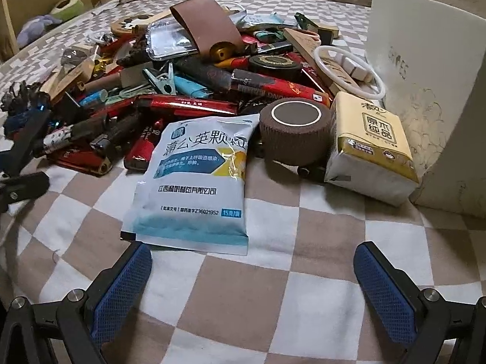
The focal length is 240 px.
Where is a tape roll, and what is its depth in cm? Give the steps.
Pixel: (295, 127)
Edge pixels: (260, 131), (330, 131)
Size in the image = 330 − 260 = 70 px
True size ≈ 3.9 cm
Distance from the camera = focal length × true size / size in the image = 240 × 3.9 / 70 = 13.4 cm
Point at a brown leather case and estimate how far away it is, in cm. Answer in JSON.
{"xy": [200, 15], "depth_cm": 20.9}
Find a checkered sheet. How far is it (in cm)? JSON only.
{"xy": [276, 328], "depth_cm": 8.4}
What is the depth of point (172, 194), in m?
0.120
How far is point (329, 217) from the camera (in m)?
0.121
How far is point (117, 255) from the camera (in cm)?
10.5
